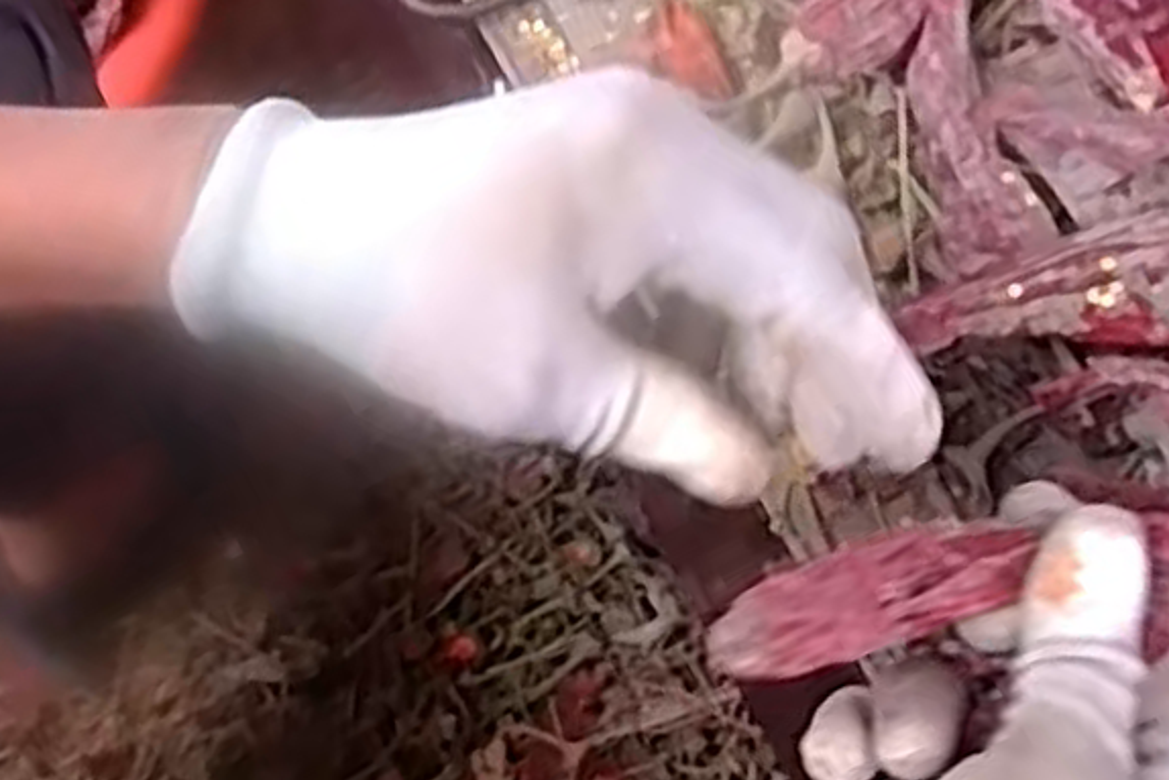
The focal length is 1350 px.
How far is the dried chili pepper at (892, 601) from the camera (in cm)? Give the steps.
Edges: (707, 653), (1039, 539)
Physical size ≈ 7.2 cm
Size in the image = √((1039 - 707)² + (653 - 539)²) = 351 px
Depth = focal length × physical size / size in the image = 1350 × 7.2 / 351 = 27.7 cm
